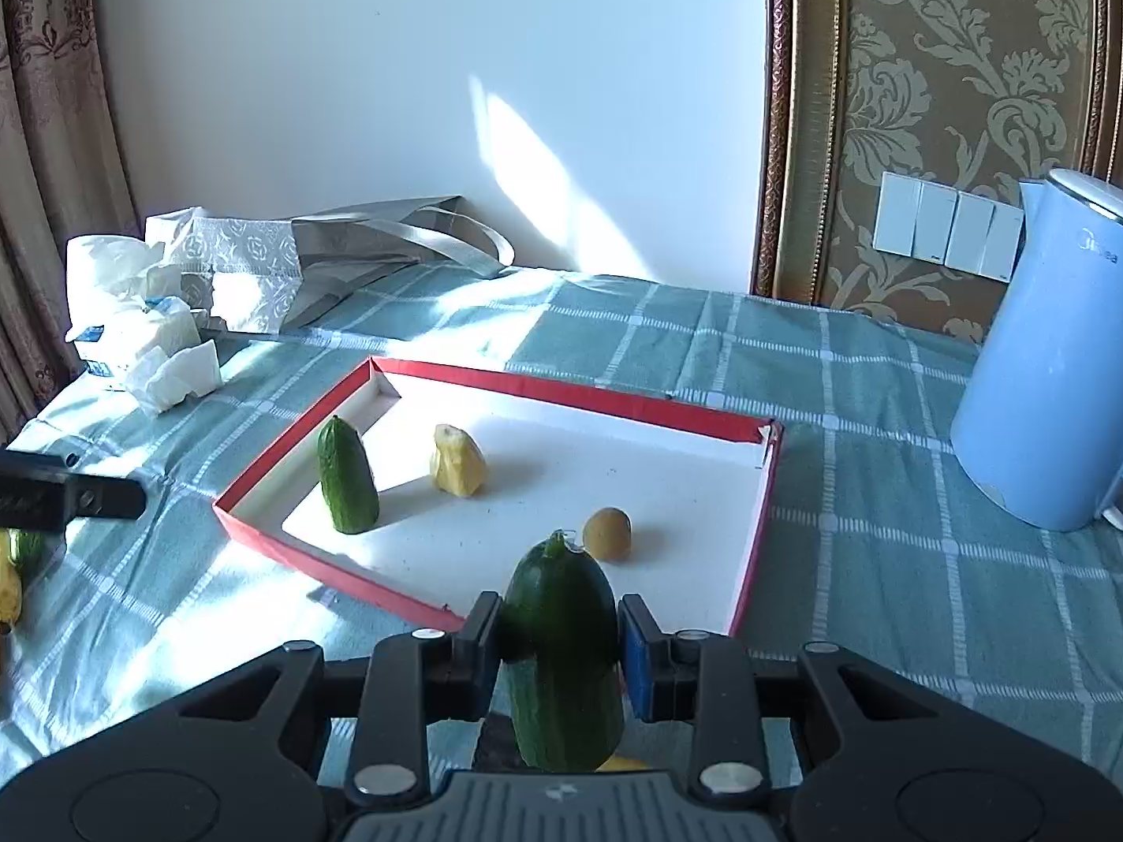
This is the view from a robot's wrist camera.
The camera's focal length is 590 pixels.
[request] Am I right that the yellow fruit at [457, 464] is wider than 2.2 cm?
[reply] Yes.
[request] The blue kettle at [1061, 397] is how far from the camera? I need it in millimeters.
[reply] 278 mm.
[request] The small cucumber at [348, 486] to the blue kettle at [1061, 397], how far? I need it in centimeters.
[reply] 45.7 cm.
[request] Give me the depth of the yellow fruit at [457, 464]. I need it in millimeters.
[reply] 346 mm.
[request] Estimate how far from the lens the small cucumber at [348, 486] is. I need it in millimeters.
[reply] 332 mm.
